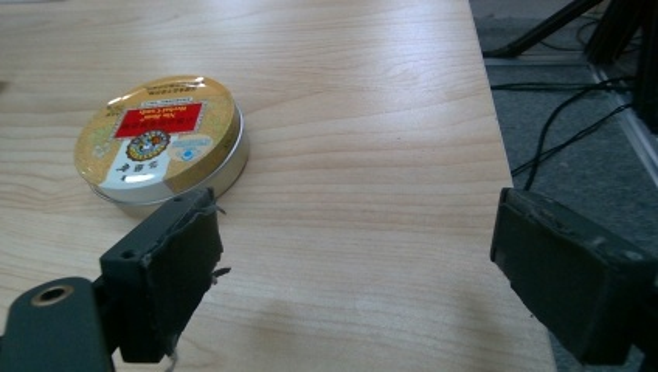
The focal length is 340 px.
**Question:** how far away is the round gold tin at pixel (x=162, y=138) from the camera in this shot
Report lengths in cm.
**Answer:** 13.9 cm or so.

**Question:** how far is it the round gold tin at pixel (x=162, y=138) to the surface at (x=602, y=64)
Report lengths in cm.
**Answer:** Approximately 151.2 cm.

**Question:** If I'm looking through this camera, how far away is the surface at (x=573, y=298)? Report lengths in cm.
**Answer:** The surface at (x=573, y=298) sits about 6.6 cm away.

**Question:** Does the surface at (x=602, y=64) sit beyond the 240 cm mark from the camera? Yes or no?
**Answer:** No

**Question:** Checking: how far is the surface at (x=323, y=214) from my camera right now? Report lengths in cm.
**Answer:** About 13.7 cm from the camera.

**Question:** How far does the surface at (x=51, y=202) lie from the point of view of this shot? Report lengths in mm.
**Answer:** Close to 157 mm.

